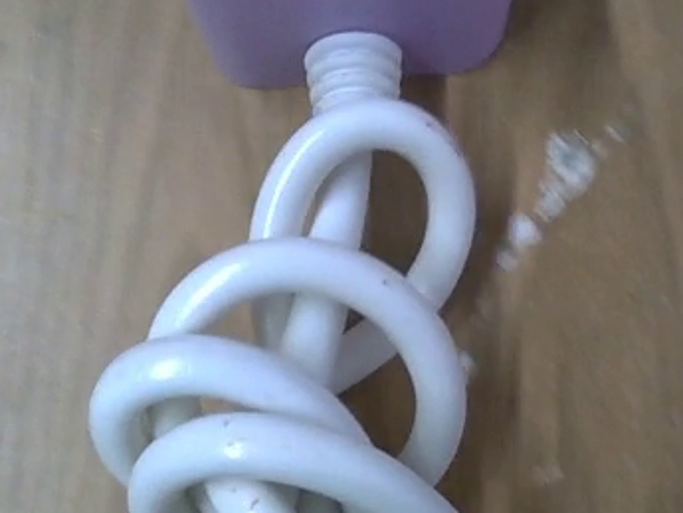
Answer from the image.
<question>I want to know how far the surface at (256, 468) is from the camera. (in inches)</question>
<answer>Somewhere near 3 in.</answer>
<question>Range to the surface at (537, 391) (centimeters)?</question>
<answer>The surface at (537, 391) sits about 12 cm away.</answer>
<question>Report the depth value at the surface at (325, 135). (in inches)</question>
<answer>Estimated at 4 in.</answer>
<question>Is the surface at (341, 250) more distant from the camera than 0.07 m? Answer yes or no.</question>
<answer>yes</answer>
